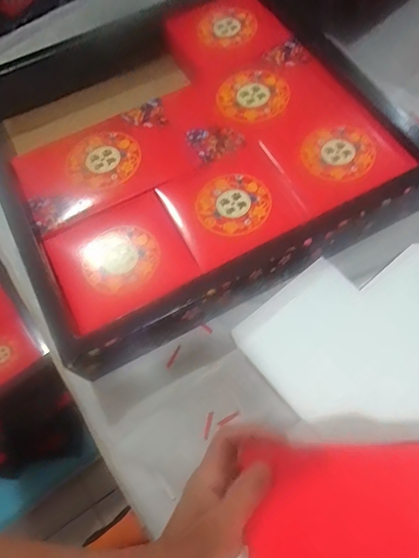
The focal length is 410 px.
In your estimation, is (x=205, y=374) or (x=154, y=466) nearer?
(x=154, y=466)

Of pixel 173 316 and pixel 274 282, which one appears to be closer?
pixel 173 316

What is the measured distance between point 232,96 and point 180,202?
0.150 m

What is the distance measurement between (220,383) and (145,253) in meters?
0.154

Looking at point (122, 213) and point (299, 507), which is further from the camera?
point (122, 213)

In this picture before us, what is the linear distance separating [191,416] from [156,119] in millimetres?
350

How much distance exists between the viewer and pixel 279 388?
14.78 inches

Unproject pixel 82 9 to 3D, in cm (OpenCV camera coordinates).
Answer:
(-20.5, -43.5, 75.1)

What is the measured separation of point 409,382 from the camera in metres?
0.351

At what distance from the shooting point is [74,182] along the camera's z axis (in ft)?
1.585

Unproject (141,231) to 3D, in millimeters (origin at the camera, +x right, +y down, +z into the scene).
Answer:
(-68, -46, 433)

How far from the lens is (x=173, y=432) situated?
1.207 feet

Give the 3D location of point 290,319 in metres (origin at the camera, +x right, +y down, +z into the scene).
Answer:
(0.079, 0.040, 0.390)

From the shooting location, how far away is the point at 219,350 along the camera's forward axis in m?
0.405

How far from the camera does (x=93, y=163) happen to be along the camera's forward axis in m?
0.492

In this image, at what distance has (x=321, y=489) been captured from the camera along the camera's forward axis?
0.700 feet

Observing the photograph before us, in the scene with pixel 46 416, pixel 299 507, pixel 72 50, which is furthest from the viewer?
pixel 46 416

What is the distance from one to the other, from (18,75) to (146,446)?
1.675 ft

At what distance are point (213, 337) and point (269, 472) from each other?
19.7 centimetres

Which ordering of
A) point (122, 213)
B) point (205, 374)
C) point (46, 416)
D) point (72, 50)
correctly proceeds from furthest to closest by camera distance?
point (46, 416) → point (72, 50) → point (122, 213) → point (205, 374)

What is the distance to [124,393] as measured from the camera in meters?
0.399

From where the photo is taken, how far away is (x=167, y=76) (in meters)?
0.633

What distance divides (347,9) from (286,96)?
14.8 centimetres
